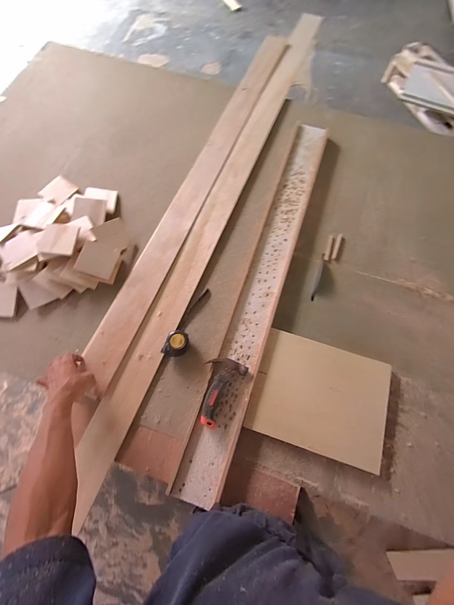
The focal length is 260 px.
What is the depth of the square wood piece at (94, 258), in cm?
70.8
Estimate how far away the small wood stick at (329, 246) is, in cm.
78.5
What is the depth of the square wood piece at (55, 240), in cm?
71.0
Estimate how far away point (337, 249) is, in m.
0.783
